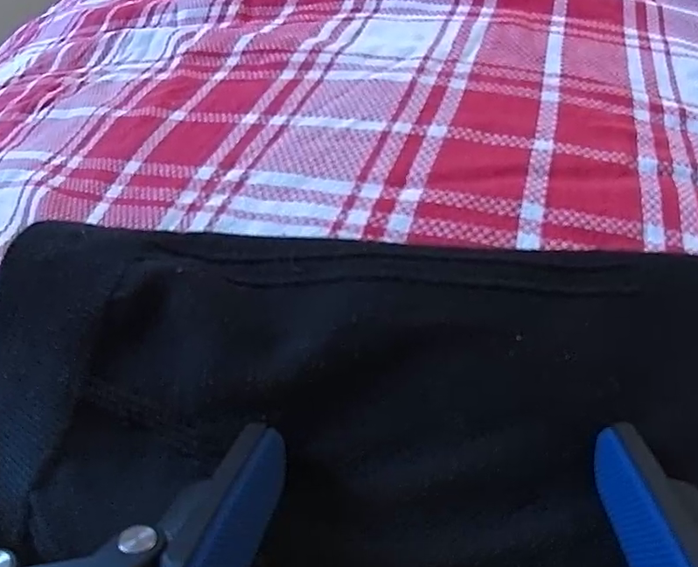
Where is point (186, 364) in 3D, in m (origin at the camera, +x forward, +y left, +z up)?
(0.132, 0.042, -0.020)

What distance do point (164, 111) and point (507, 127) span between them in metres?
0.162

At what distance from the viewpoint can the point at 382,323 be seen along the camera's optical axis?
12.9 centimetres

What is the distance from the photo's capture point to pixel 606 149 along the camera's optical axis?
0.595 feet

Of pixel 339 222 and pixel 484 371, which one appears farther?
pixel 339 222

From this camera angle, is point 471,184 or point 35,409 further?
point 471,184

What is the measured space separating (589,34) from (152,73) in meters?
0.241

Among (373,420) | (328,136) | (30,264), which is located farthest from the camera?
(328,136)

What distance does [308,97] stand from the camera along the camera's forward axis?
0.758 feet

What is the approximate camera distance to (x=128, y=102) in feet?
0.851

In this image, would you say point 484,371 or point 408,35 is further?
point 408,35

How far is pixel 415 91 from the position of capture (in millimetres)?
221

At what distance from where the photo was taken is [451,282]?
0.131 m

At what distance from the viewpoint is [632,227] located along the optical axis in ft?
0.507

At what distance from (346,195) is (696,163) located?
134mm

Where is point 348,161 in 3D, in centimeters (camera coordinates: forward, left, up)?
(19.6, 0.1, 4.5)

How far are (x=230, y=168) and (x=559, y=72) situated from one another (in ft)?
0.498

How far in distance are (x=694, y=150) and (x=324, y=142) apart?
0.486 feet

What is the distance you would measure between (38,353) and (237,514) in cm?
9.0

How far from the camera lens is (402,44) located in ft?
0.823

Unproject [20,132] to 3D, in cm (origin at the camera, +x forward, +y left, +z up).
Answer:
(26.8, 20.0, 8.8)

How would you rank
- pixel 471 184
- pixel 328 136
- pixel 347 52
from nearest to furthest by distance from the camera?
pixel 471 184 → pixel 328 136 → pixel 347 52

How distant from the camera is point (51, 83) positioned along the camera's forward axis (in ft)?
0.997
